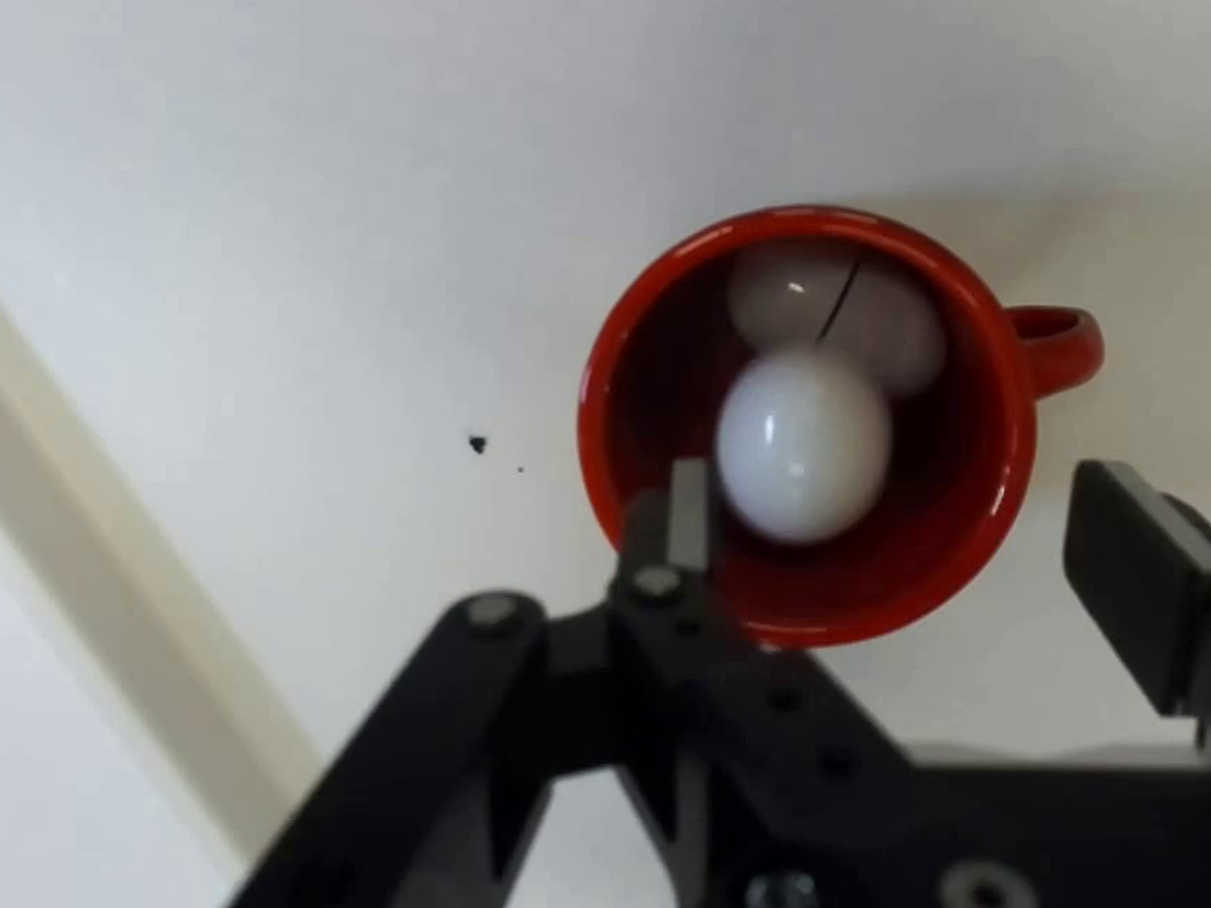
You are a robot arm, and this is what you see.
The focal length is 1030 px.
Q1. If the image's left-right axis were kept as is, which side of the mug would the handle be on: right or left?
A1. Right.

Q2. After mirroring the image horizontally, which of the two has the smaller x coordinate, the handle or the white egg at (806, 413)?
A2. The handle.

Q3. A person stands in front of the camera, facing it. Which of their hands, right or left, is farther from the mug?
A3. Right.

